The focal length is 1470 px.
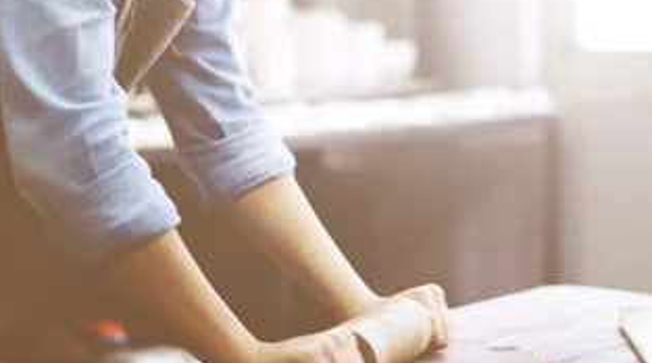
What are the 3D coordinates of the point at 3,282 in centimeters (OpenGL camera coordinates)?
(-58, -18, -263)

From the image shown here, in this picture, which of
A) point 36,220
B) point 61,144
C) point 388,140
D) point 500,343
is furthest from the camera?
point 388,140

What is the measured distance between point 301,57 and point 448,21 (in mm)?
547

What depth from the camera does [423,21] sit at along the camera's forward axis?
12.5 ft

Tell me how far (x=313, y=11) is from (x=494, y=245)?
0.78 metres

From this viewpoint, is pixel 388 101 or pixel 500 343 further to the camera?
pixel 388 101

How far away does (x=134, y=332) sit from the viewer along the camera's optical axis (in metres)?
3.12

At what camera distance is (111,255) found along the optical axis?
124 centimetres

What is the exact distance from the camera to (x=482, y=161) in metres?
3.41

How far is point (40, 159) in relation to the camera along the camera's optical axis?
1.23 meters

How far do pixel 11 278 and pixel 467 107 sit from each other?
1.27 meters

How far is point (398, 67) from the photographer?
12.0 feet

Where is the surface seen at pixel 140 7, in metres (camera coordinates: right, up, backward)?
(-0.19, 0.18, -1.51)

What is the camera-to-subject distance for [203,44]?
1628 mm

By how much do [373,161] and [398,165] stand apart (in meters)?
0.11

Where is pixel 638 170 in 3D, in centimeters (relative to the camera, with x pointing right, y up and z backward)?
(73, 3, -341)

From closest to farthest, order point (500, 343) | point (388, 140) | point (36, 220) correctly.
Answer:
point (500, 343) → point (36, 220) → point (388, 140)

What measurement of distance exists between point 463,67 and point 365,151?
0.81 meters

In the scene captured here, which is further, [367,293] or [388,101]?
[388,101]

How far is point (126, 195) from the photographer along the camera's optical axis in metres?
1.23

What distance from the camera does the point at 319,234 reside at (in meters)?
1.59

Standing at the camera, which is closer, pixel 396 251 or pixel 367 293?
pixel 367 293

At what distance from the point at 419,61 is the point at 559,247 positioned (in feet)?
2.10
